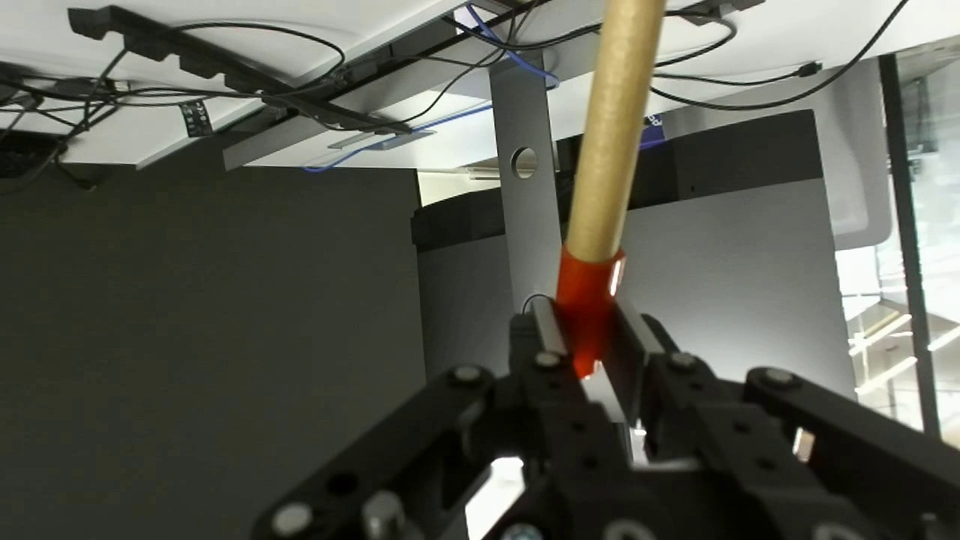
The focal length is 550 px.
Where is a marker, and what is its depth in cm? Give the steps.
Pixel: (592, 280)
Endpoints: (577, 180), (630, 190)
Apparent span = sqrt((630 - 577)**2 + (190 - 180)**2) = 54 px
Real span ~ 1.4 cm
Distance = focal length * real span / apparent span = 550 * 1.4 / 54 = 14.3 cm
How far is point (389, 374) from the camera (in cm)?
145.5
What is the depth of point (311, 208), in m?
1.298
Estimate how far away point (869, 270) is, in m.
4.087
